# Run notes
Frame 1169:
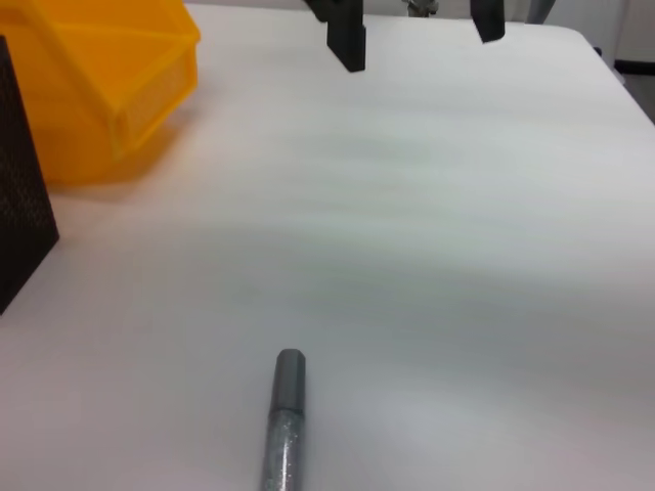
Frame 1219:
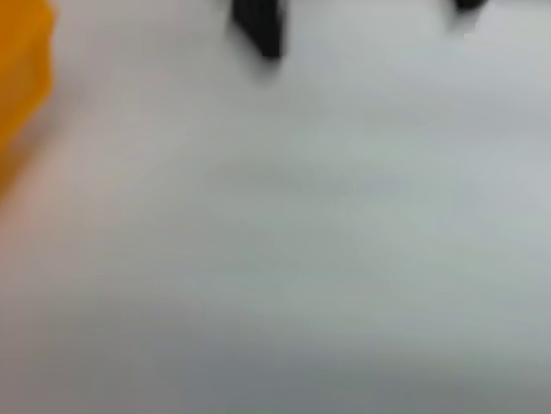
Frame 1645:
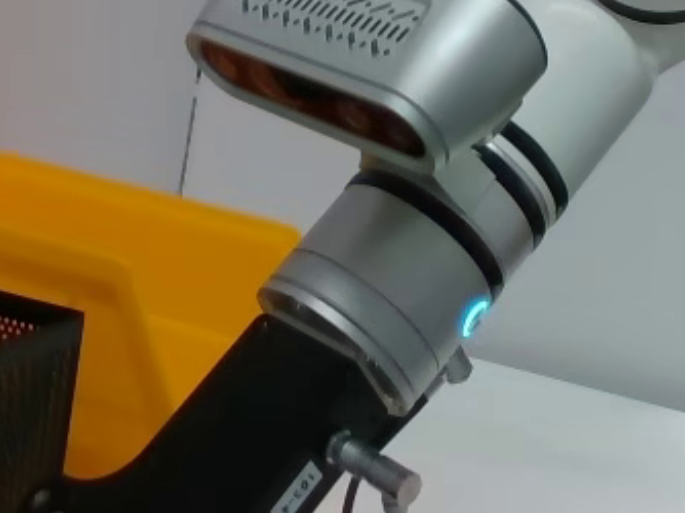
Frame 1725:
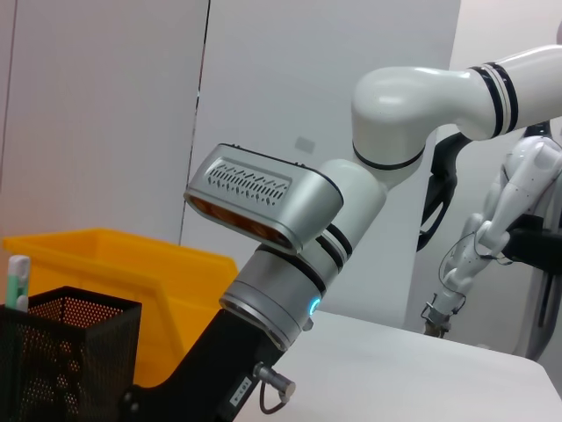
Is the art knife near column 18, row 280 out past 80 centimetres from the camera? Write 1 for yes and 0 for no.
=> 0
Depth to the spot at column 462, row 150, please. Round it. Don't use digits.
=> two hundred forty centimetres
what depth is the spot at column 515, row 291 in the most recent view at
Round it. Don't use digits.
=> two hundred thirty-five centimetres
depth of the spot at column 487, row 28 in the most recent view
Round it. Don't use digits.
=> two hundred thirty-one centimetres
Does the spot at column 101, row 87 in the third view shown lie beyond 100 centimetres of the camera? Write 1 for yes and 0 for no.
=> 0
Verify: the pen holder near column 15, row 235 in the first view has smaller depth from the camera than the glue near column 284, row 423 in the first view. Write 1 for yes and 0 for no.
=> 0
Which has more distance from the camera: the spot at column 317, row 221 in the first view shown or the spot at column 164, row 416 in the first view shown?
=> the spot at column 317, row 221 in the first view shown
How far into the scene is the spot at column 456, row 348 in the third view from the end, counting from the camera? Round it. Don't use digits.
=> twenty-nine centimetres
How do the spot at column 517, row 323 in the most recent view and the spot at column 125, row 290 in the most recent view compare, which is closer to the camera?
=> the spot at column 125, row 290 in the most recent view
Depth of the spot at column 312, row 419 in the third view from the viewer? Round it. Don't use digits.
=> thirty-three centimetres
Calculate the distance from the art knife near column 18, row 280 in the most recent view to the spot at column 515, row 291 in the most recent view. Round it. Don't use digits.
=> two hundred thirty-four centimetres
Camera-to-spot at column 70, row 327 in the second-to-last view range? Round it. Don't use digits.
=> forty-two centimetres
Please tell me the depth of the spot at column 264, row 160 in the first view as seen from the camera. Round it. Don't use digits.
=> forty-two centimetres
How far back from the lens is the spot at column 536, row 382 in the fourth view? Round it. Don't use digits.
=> sixty-seven centimetres
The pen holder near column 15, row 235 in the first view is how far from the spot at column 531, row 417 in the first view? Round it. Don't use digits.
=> twenty-four centimetres
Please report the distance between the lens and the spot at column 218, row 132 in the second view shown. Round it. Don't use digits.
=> forty-one centimetres
